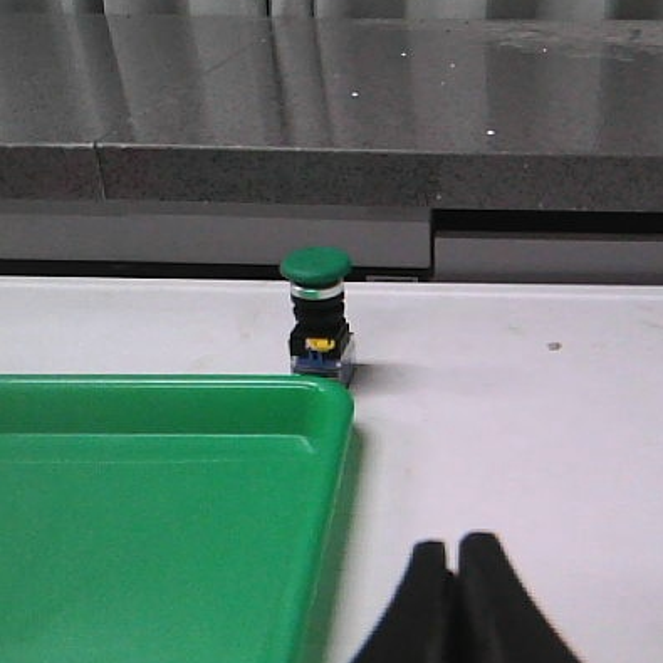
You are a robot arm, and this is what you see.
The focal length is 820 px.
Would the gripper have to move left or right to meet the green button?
left
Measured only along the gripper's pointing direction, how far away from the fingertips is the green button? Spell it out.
thirteen inches
